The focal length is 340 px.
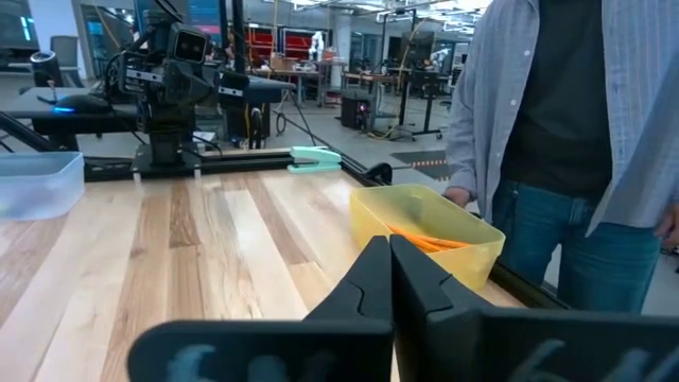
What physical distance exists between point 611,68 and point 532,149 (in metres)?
0.159

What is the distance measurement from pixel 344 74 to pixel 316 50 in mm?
455

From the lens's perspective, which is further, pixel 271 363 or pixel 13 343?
pixel 13 343

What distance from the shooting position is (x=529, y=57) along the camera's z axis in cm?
52.3

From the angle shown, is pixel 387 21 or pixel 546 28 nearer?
pixel 546 28

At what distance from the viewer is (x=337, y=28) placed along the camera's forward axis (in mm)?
4366

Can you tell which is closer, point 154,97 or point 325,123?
point 154,97

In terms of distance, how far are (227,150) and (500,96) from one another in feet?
1.883

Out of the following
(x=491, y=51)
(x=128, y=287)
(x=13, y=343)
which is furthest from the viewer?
(x=491, y=51)

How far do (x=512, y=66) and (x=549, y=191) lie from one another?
220 millimetres

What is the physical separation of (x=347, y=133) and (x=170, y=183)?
387.0cm

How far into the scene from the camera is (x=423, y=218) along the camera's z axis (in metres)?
0.530

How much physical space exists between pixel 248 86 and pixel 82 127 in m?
0.598

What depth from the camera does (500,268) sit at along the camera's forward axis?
432 mm

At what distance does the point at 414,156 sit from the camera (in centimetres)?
376.6

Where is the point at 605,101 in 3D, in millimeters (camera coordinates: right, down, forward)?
(378, -132, 497)

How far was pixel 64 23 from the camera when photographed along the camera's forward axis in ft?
10.451

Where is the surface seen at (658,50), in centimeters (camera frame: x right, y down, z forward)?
(39.5, -17.9, 43.2)

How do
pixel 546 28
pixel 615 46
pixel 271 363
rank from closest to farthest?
pixel 271 363 < pixel 615 46 < pixel 546 28

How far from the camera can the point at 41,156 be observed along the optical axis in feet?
1.806

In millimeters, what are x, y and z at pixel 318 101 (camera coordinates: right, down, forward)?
(-352, -1199, 4559)

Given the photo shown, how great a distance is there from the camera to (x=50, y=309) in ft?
1.087

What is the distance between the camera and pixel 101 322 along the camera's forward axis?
323 mm
